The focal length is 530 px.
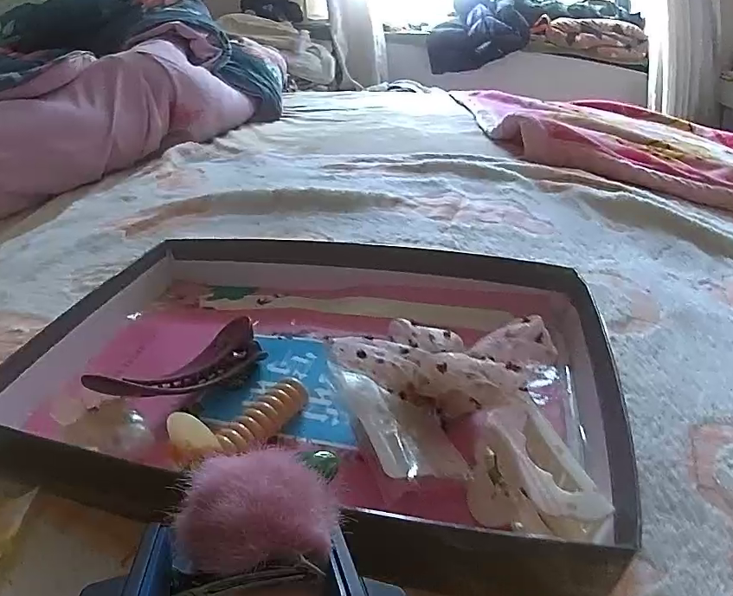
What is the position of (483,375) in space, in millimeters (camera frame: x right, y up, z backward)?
(47, -29, -205)

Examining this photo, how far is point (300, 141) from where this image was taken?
918 millimetres

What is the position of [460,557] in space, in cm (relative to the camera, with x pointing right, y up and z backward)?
(3.4, -8.0, -15.4)

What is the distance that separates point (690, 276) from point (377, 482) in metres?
0.382

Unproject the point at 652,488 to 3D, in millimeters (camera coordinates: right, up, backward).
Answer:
(140, -78, -214)

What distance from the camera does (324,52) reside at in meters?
2.216

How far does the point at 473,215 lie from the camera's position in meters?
0.528

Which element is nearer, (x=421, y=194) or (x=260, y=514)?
(x=260, y=514)

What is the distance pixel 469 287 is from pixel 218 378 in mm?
180

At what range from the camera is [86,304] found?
30.4 centimetres

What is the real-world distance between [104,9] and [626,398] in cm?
138.1

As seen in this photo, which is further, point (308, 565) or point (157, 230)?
point (157, 230)

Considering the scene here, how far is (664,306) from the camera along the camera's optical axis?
375 millimetres

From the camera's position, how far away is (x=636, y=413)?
10.32 inches

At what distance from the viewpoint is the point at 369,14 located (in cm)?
238.5

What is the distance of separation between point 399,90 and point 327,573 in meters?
2.366

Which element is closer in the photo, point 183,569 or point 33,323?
point 183,569

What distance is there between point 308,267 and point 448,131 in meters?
0.695

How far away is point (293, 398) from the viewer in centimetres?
24.4

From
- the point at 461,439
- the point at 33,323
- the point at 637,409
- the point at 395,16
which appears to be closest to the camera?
the point at 461,439

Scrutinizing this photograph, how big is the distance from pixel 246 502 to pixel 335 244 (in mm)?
284

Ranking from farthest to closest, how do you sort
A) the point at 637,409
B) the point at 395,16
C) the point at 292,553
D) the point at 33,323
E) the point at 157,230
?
the point at 395,16 > the point at 157,230 > the point at 33,323 > the point at 637,409 > the point at 292,553

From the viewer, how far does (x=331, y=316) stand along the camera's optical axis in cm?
34.4
